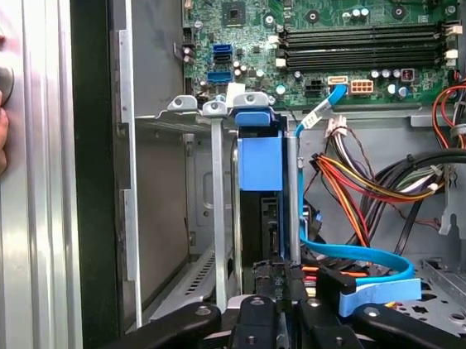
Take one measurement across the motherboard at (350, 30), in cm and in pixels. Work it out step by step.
Physical span ~ 22.9 cm
Endpoints: (183, 30), (446, 30)
Span in pixels = 446 - 183 = 263 px
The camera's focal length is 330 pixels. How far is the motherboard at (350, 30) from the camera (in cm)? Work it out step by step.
Depth = focal length * physical span / span in pixels = 330 * 22.9 / 263 = 28.7 cm
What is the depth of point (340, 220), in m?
0.309
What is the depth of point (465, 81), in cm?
26.0
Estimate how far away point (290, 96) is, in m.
0.298
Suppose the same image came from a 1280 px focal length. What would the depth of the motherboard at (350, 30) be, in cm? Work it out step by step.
Depth = focal length * physical span / span in pixels = 1280 * 22.9 / 263 = 111.5 cm
